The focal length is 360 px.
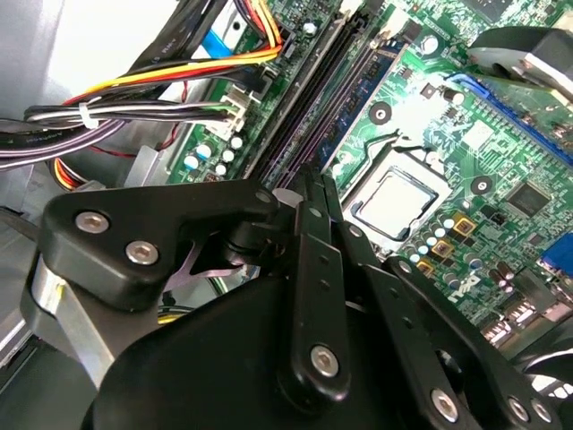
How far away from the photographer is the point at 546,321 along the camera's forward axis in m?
0.209

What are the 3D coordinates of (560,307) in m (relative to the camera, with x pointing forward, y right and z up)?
(0.200, 0.157, -0.055)

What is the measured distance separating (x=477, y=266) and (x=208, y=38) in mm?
200

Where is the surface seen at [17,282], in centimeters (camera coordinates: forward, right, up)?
(13.7, -10.5, -2.8)

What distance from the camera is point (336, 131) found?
0.618 feet

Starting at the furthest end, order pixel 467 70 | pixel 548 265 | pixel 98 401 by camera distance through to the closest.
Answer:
pixel 548 265 → pixel 467 70 → pixel 98 401

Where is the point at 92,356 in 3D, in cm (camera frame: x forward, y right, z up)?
(6.9, -3.8, -2.8)

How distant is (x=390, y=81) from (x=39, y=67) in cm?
19.2

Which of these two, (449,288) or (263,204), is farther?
(449,288)

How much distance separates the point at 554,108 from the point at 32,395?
0.952ft

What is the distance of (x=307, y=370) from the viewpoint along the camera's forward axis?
61 mm

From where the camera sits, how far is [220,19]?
179mm

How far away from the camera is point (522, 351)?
0.195 m

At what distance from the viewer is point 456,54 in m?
0.172

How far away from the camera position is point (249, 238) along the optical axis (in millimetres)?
111

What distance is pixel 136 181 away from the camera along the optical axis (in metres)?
0.212

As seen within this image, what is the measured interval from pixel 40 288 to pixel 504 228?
23.5 centimetres

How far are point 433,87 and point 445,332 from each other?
0.129 metres

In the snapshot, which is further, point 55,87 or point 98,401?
point 55,87

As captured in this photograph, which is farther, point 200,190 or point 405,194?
point 405,194

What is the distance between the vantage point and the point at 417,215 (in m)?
0.208

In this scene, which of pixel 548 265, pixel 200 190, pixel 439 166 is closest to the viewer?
pixel 200 190

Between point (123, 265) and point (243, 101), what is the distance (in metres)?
0.122
